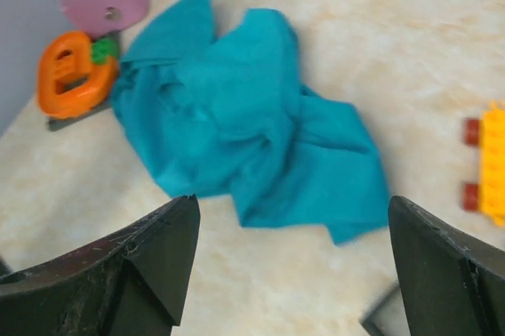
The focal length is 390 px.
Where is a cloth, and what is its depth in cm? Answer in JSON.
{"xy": [233, 132], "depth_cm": 41.2}
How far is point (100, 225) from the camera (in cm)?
48.0
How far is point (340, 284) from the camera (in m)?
0.372
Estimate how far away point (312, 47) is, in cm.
47.6
